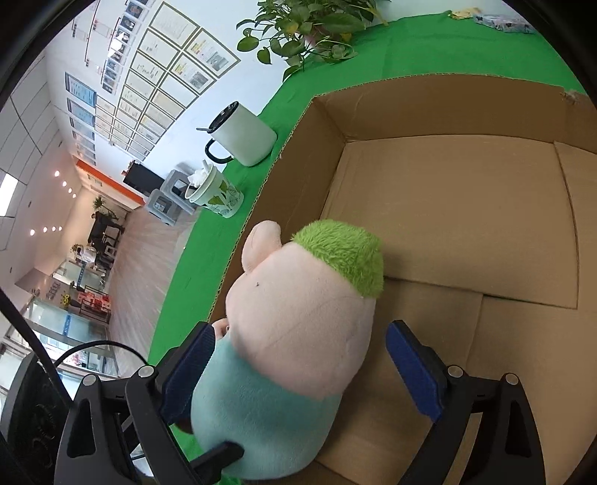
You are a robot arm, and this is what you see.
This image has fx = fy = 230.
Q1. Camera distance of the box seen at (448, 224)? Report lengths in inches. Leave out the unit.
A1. 5.2

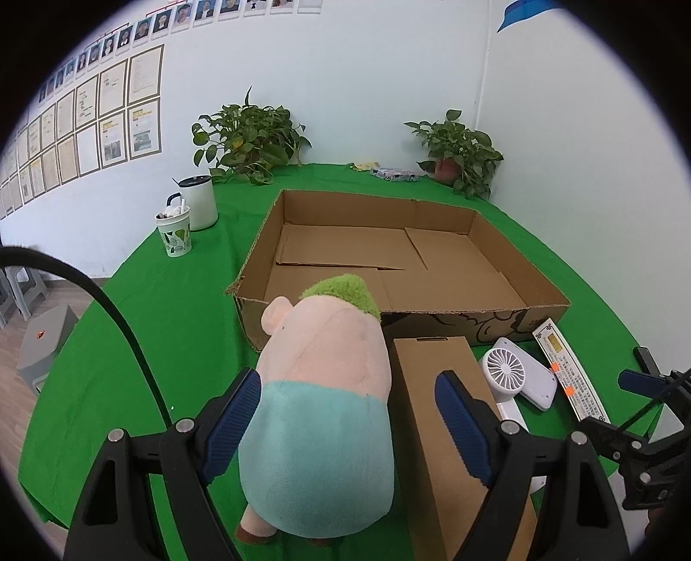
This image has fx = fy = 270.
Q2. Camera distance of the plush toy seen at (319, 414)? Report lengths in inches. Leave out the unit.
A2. 4.8

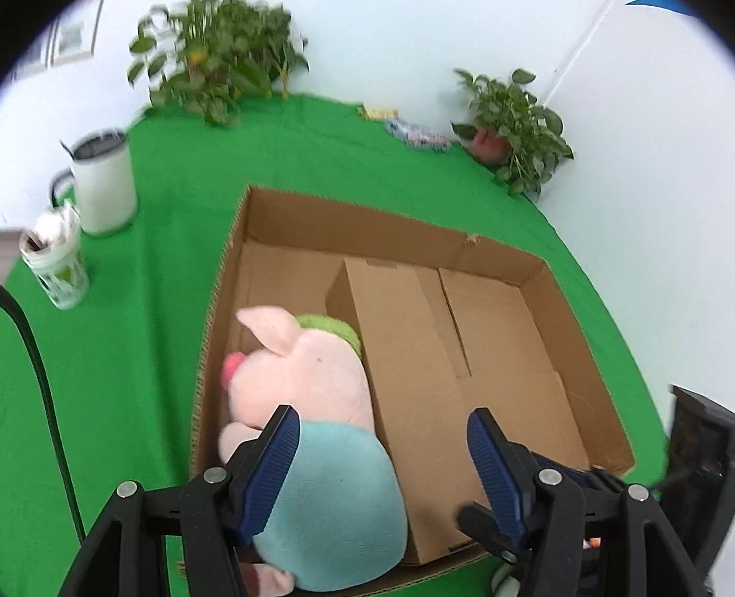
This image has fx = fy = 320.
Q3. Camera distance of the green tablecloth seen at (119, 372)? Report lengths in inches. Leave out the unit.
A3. 8.6

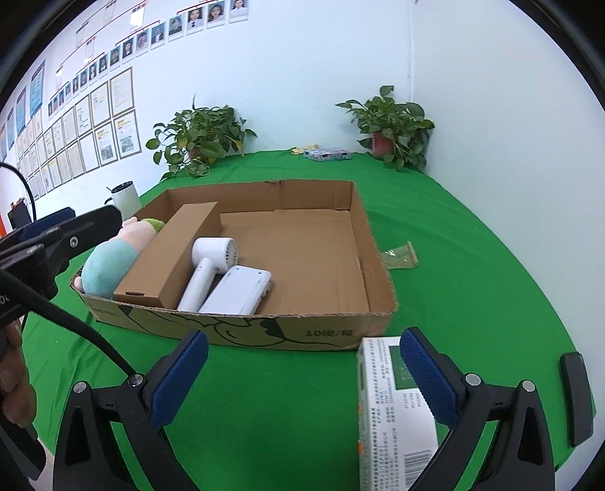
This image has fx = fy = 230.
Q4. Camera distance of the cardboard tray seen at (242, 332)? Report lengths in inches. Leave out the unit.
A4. 9.1

